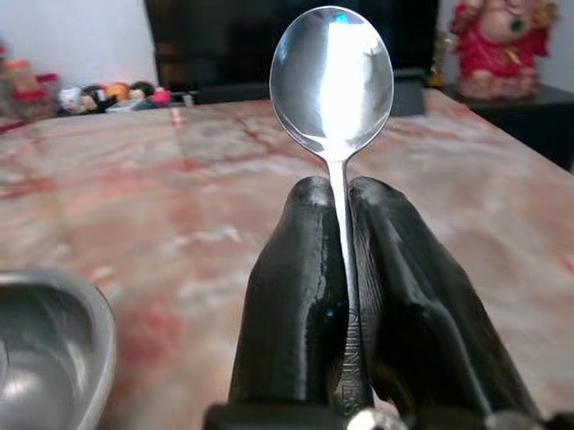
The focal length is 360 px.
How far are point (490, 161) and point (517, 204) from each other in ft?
0.324

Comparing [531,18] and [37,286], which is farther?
[531,18]

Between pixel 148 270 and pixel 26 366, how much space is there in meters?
0.103

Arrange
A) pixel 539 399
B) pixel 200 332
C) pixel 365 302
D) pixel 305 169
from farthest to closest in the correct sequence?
pixel 305 169 → pixel 200 332 → pixel 539 399 → pixel 365 302

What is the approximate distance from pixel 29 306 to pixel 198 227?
0.485 feet

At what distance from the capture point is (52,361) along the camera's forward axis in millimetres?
162

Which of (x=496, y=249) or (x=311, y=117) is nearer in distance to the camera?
(x=311, y=117)

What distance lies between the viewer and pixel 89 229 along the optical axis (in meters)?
0.322

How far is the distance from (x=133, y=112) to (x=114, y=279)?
1.990ft

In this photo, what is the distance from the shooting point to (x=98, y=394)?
12.5 cm

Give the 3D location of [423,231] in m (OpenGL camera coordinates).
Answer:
(0.027, -0.004, -0.070)

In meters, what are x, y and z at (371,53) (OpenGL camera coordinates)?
(0.027, 0.050, -0.116)

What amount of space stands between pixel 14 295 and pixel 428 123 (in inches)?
19.78

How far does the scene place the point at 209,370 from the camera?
0.594ft

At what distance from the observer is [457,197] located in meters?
0.317

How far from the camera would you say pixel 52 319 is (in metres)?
0.168

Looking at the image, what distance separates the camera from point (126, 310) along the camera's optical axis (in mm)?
226

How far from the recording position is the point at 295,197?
8.8 cm

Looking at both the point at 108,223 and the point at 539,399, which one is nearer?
the point at 539,399

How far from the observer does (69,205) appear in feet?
1.227

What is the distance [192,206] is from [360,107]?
0.838 feet

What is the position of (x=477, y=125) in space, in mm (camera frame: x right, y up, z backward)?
(258, 115, -489)

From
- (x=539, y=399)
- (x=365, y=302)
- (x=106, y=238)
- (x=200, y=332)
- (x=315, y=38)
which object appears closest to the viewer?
(x=365, y=302)
